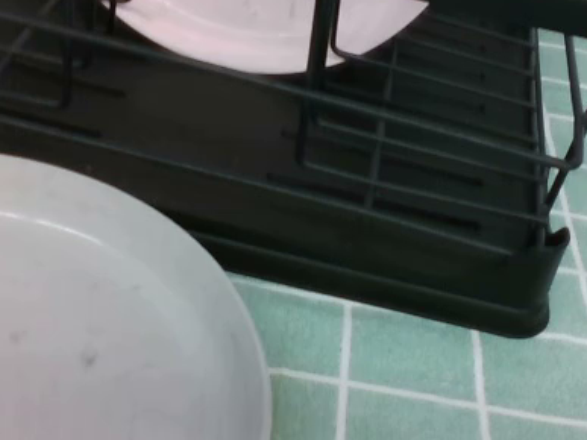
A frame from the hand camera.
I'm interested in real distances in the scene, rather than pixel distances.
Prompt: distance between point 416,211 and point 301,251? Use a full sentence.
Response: In the real scene, point 416,211 and point 301,251 are separated by 0.054m, point to point.

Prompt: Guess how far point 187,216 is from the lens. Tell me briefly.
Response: The distance from the camera to point 187,216 is 0.339m.

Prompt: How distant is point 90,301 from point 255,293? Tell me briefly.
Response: The distance from point 255,293 to point 90,301 is 0.062m.

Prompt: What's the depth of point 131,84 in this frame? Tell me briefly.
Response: The depth of point 131,84 is 0.391m.

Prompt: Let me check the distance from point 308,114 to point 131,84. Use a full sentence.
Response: The vector from point 308,114 to point 131,84 has a length of 0.082m.

